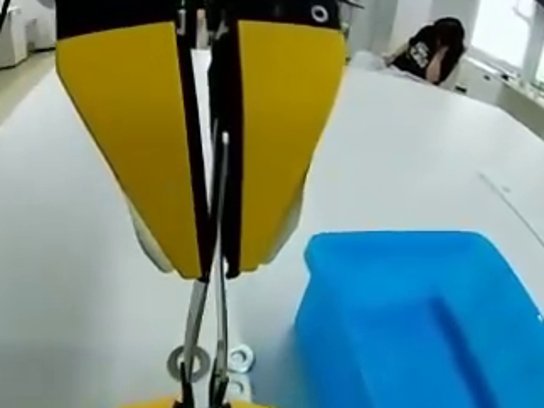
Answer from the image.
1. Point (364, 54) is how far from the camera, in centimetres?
Point (364, 54) appears at a camera distance of 239.1 centimetres.
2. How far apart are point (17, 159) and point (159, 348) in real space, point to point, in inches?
The straight-line distance between point (17, 159) and point (159, 348) is 9.0 inches.
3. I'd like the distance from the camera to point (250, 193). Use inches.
Seen from the camera, point (250, 193) lies at a depth of 2.5 inches.
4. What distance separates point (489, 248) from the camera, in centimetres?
Point (489, 248) is at a depth of 17.7 centimetres.
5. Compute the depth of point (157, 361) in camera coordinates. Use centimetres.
Point (157, 361) appears at a camera distance of 14.2 centimetres.
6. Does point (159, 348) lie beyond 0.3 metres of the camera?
No.
